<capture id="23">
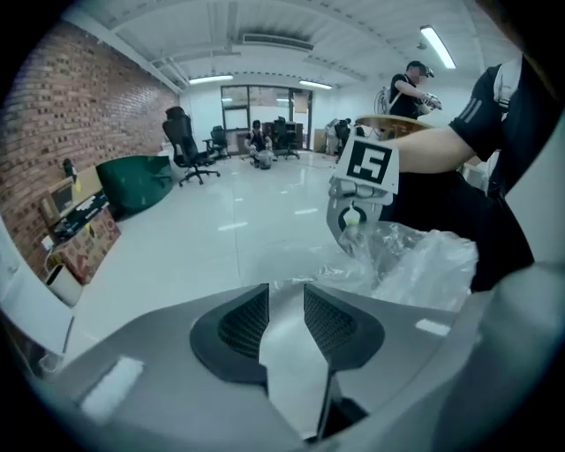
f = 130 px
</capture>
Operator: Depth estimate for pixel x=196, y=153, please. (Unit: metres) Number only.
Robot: 1.56
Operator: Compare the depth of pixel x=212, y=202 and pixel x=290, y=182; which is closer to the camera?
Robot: pixel x=212, y=202
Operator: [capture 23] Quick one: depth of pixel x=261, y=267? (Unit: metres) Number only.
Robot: 0.62
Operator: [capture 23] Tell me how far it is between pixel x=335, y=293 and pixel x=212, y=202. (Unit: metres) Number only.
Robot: 1.39
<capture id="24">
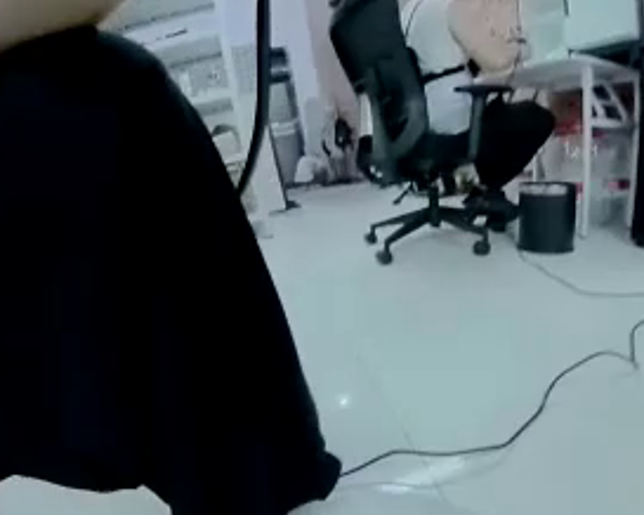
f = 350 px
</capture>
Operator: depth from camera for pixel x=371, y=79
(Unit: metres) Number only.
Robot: 1.33
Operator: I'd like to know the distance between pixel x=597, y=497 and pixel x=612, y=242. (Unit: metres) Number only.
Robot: 1.29
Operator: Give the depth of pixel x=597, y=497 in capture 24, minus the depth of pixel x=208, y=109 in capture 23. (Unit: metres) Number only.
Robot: -2.81
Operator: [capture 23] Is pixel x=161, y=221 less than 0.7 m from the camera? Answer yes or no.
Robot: no
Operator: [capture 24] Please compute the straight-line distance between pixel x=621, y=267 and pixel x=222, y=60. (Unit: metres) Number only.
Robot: 2.68
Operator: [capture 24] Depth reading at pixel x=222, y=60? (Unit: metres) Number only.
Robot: 2.52
